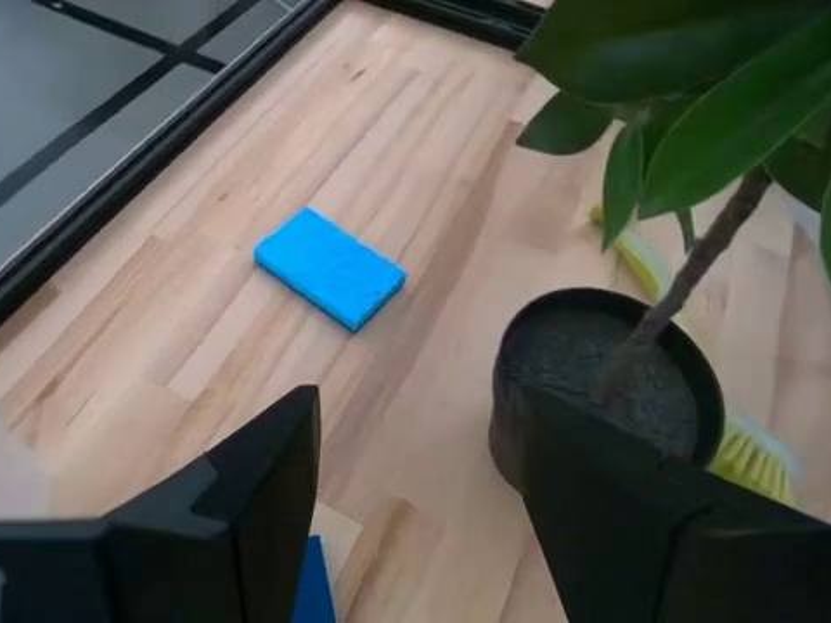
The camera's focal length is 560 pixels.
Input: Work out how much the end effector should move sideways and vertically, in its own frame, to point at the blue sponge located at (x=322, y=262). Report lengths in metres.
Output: It's 0.046 metres left and 0.052 metres down.
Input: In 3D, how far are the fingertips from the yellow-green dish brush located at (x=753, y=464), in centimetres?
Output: Roughly 34.0 centimetres.
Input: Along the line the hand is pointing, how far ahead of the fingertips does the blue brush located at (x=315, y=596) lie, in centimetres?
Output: Approximately 14.1 centimetres.
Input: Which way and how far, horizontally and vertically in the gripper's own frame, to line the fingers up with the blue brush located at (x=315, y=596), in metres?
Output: Move 0.040 metres left and 0.196 metres down.
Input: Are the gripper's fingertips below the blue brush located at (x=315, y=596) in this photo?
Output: No.
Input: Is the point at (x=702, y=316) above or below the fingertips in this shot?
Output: The point at (x=702, y=316) appears above the fingertips in the shot.
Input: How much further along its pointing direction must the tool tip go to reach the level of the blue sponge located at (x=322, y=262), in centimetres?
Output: I'd say 32.3 centimetres.
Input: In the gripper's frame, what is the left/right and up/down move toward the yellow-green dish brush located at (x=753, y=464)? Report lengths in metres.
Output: It's 0.231 metres right and 0.150 metres down.
